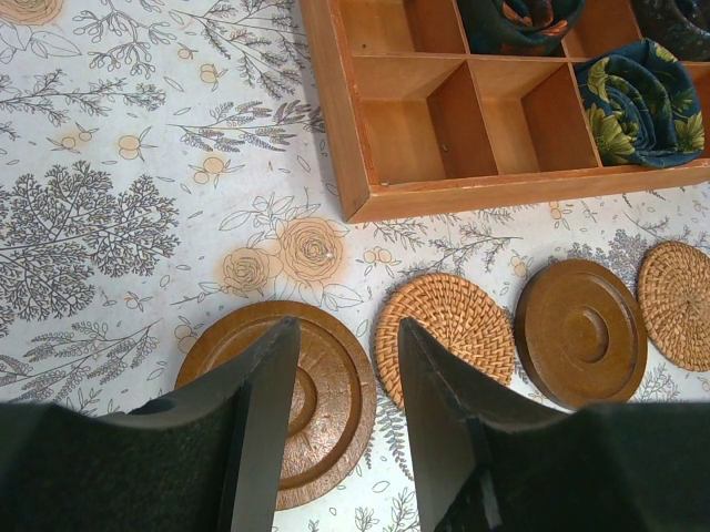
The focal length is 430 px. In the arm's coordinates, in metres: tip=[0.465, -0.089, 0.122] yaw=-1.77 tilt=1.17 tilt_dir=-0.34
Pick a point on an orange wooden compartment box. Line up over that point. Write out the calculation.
Orange wooden compartment box: at (439, 128)
Spot straight below the gripper: (290, 351)
Error right in the picture: about 0.097 m
Error up in the picture: about 0.158 m
Picture right, in the arm's axes = (cos(yaw), sin(yaw)) = (cos(-1.77), sin(-1.77)) = (-0.198, -0.980)
Picture up, in the arm's axes = (-sin(yaw), cos(yaw)) = (0.980, -0.198)
Move = error right * picture right + error up * picture up = 0.097 * (-0.198, -0.980) + 0.158 * (0.980, -0.198) = (0.136, -0.126) m
Goal = tip + move = (0.465, -0.089) + (0.136, -0.126) = (0.601, -0.215) m
Distance to move = sqrt(0.136^2 + (-0.126)^2) = 0.185 m
Already lined up (within 0.02 m)? 0.185 >= 0.02, so no
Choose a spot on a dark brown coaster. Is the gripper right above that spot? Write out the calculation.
Dark brown coaster: at (580, 333)
Spot straight below the gripper: (290, 351)
Error right in the picture: about 0.206 m
Error up in the picture: about 0.018 m
Picture right, in the arm's axes = (cos(yaw), sin(yaw)) = (cos(-1.77), sin(-1.77)) = (-0.198, -0.980)
Picture up, in the arm's axes = (-sin(yaw), cos(yaw)) = (0.980, -0.198)
Move = error right * picture right + error up * picture up = 0.206 * (-0.198, -0.980) + 0.018 * (0.980, -0.198) = (-0.023, -0.205) m
Goal = tip + move = (0.465, -0.089) + (-0.023, -0.205) = (0.442, -0.294) m
Distance to move = sqrt((-0.023)^2 + (-0.205)^2) = 0.206 m
Lined up (within 0.02 m)? 0.206 >= 0.02, so no
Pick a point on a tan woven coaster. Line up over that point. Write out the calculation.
Tan woven coaster: at (673, 279)
Spot straight below the gripper: (290, 351)
Error right in the picture: about 0.309 m
Error up in the picture: about 0.065 m
Picture right, in the arm's axes = (cos(yaw), sin(yaw)) = (cos(-1.77), sin(-1.77)) = (-0.198, -0.980)
Picture up, in the arm's axes = (-sin(yaw), cos(yaw)) = (0.980, -0.198)
Move = error right * picture right + error up * picture up = 0.309 * (-0.198, -0.980) + 0.065 * (0.980, -0.198) = (0.003, -0.316) m
Goal = tip + move = (0.465, -0.089) + (0.003, -0.316) = (0.468, -0.405) m
Distance to move = sqrt(0.003^2 + (-0.316)^2) = 0.316 m
Already lined up (within 0.02 m)? 0.316 >= 0.02, so no
